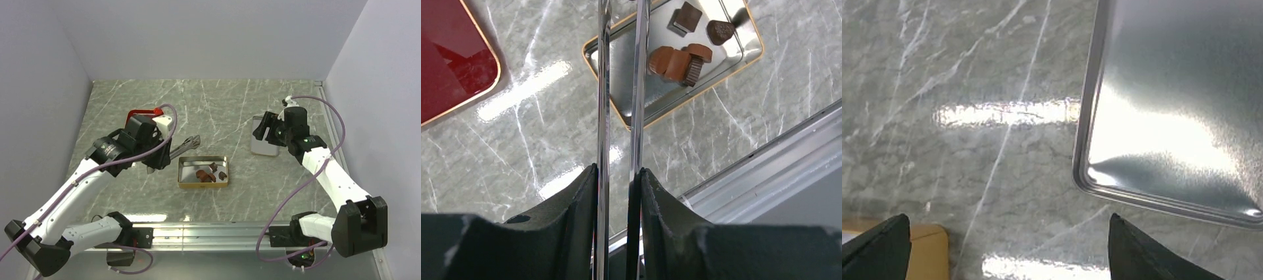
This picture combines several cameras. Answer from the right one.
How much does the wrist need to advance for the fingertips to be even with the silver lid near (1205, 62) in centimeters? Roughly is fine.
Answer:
13
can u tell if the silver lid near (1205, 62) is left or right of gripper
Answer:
right
